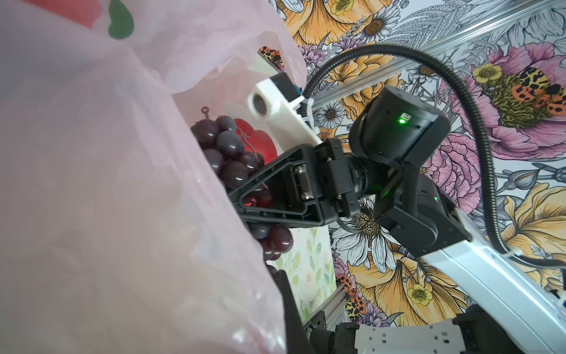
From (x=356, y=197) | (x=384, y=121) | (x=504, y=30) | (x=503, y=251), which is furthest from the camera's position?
(x=504, y=30)

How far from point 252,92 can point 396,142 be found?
5.57 inches

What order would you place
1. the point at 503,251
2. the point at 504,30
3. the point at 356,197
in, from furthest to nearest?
the point at 504,30 > the point at 503,251 > the point at 356,197

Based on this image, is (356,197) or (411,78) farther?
(411,78)

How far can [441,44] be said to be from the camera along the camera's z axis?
26.42 inches

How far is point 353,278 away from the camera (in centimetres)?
75.8

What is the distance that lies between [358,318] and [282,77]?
2.813 feet

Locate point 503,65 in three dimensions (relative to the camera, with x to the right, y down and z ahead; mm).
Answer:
(681, -292, 593)

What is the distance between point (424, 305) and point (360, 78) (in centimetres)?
78.1

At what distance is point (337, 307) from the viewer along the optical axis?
2.241 feet

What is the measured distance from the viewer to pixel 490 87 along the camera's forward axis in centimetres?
60.5

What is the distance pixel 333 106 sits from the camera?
35.35 inches

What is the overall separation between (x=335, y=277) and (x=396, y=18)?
805 mm

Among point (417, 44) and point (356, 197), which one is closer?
point (356, 197)

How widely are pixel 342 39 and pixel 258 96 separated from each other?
1.949ft

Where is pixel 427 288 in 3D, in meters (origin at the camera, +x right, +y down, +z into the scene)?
(0.481, 0.349, 0.631)

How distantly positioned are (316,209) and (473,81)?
81.1cm

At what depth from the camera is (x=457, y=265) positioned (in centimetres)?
21.9

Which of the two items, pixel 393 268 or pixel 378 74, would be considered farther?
pixel 378 74

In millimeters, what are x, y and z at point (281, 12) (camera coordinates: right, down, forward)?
(16, -394, 531)

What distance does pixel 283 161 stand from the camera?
162mm

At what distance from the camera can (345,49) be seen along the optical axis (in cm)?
67.4

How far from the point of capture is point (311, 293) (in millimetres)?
574
